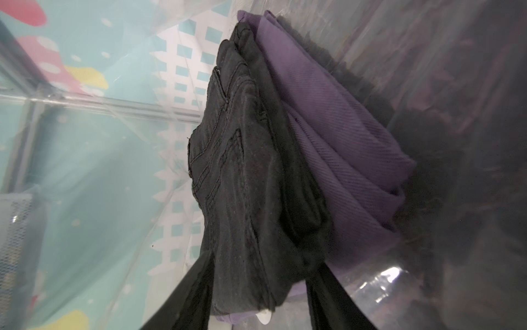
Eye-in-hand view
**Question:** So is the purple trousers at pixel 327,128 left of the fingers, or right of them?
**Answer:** right

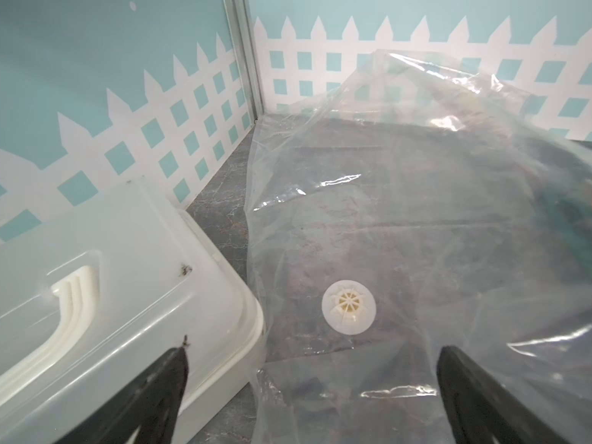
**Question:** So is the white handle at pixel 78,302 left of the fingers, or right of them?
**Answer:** left

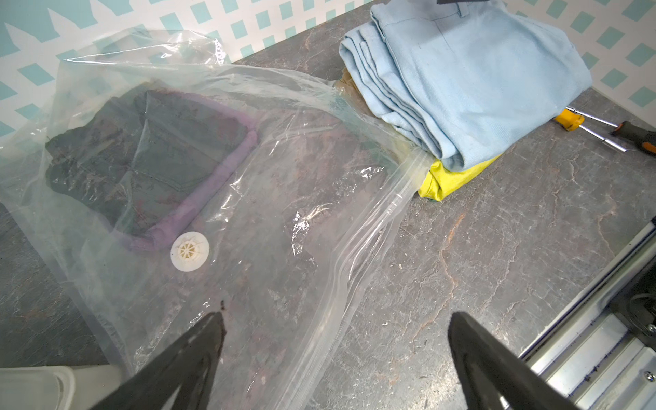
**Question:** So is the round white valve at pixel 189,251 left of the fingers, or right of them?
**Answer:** left

